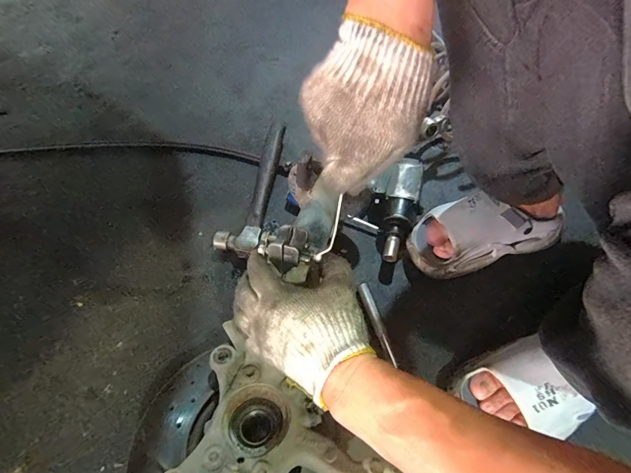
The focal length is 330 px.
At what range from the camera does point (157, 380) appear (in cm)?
50.6

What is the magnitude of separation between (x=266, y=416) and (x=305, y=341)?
16.6 centimetres

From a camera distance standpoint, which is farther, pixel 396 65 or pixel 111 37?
pixel 111 37

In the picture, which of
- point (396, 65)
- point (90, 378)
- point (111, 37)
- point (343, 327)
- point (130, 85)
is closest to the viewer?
point (396, 65)

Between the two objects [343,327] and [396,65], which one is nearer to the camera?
[396,65]

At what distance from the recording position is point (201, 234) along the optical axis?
0.640 meters

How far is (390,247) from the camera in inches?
22.44

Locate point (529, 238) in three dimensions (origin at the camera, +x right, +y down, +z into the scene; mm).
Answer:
(372, 4, 575)

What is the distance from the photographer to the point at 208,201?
68.4 cm

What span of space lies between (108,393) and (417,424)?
1.585 feet

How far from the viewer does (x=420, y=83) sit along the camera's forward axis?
0.806 ft

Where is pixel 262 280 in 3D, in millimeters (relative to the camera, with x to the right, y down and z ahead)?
(-53, 44, 327)

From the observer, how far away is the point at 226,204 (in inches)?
26.79

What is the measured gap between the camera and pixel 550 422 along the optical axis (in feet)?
1.378

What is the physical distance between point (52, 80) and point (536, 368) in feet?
3.802

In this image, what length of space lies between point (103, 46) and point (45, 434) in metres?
1.068

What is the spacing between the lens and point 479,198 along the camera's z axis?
0.560m

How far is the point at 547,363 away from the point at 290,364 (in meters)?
0.345

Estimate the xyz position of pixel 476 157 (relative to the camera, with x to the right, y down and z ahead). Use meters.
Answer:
(0.241, -0.119, 0.495)

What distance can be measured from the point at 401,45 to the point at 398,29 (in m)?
0.012

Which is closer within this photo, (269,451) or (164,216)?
(269,451)

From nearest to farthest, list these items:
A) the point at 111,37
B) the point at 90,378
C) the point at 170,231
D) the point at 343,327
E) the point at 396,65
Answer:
1. the point at 396,65
2. the point at 343,327
3. the point at 90,378
4. the point at 170,231
5. the point at 111,37

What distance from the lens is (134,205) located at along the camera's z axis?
2.217 feet
